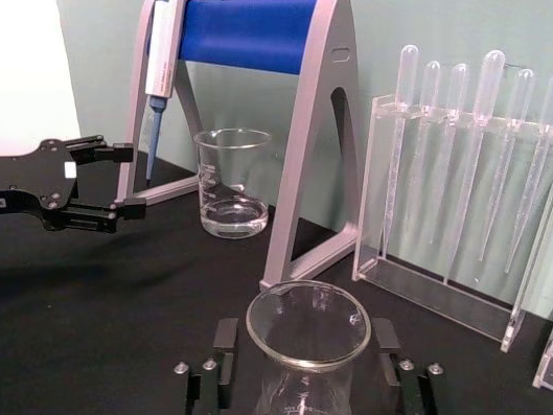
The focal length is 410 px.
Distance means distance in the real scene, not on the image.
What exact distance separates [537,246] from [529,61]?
0.499ft

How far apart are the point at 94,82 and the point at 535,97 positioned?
864 millimetres

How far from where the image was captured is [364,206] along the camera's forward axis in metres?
0.40

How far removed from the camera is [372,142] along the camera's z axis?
37.2 cm

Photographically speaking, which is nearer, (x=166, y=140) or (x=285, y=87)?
(x=285, y=87)

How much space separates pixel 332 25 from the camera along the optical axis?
33.8 cm

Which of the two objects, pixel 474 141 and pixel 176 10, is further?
pixel 176 10

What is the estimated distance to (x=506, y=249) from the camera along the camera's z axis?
383mm

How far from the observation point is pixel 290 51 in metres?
0.37

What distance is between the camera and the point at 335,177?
0.51 meters

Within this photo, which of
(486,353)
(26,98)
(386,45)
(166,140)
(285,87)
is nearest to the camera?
(486,353)

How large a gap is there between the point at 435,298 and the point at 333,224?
175mm

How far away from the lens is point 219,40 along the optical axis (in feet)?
1.42

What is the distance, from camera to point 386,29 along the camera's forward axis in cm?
40.5

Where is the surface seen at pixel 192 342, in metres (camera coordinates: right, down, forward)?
(-0.069, 0.112, 0.345)

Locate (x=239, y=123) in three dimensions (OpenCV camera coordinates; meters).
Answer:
(-0.054, -0.124, 0.611)

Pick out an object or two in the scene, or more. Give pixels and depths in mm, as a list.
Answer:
- pipette [160, 52]: 461 mm

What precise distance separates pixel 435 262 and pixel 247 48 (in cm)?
29.7
